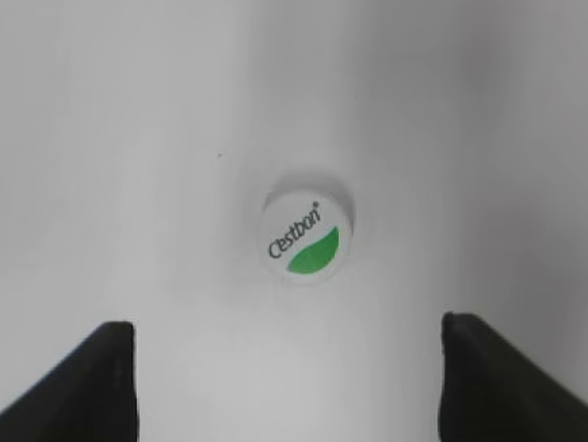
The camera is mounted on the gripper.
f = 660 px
Give me the side offset to the cap located at (309, 236), measured from the fingertips.
Answer: right: 0.8 cm
Report the distance the cap located at (309, 236) lies ahead of the fingertips along the gripper's heading.
a) 8.6 cm b) 12.7 cm
Answer: a
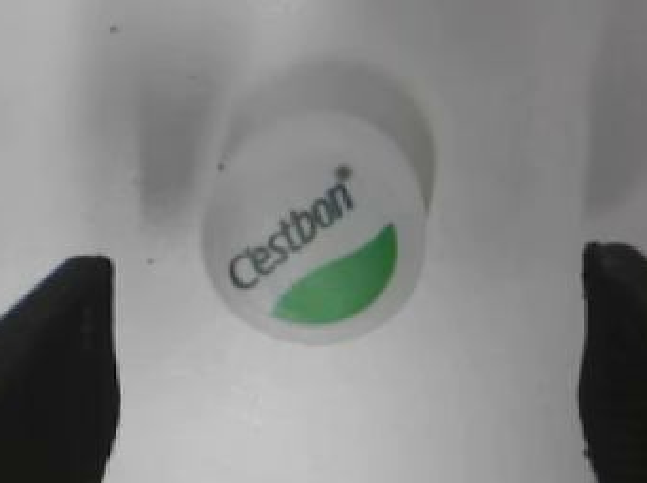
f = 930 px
Give me the side offset to the cap located at (317, 226), measured from the fingertips.
Answer: left: 0.4 cm
